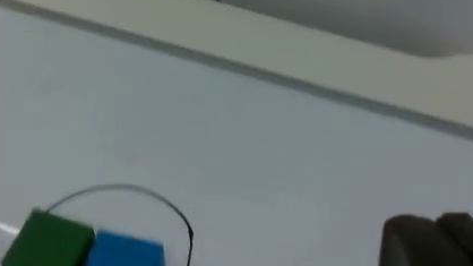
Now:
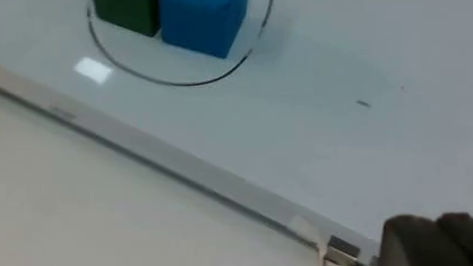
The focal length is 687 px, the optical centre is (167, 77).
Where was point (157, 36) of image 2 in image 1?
out of view
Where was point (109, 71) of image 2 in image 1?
out of view
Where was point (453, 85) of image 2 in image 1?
out of view
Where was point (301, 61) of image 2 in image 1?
out of view
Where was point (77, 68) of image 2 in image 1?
out of view
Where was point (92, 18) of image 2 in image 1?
out of view
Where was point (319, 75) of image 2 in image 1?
out of view
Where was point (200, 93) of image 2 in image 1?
out of view
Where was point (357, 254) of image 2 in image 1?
out of view
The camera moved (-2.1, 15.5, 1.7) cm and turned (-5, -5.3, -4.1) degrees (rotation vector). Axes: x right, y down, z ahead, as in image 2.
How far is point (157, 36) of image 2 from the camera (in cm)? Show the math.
Same point in image 1: out of view, so can't triangulate
Estimated depth ≈ 51.4 cm
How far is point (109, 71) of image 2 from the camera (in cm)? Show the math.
Same point in image 1: out of view, so can't triangulate
Estimated depth ≈ 49.8 cm
